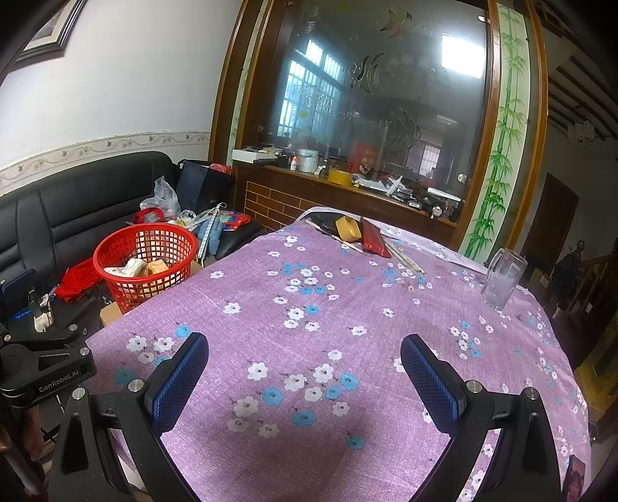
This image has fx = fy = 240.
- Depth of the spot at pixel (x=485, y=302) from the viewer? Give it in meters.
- Estimated at 0.492 m.
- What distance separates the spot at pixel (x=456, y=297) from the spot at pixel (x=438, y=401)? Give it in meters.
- Close to 0.529 m.
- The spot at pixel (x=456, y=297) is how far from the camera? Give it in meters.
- Estimated at 0.487 m.
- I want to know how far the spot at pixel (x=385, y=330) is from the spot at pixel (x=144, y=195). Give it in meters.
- Estimated: 1.275 m.
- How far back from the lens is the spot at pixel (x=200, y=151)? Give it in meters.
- 1.487 m, roughly.
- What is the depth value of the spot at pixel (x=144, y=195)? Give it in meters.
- Estimated at 1.011 m.
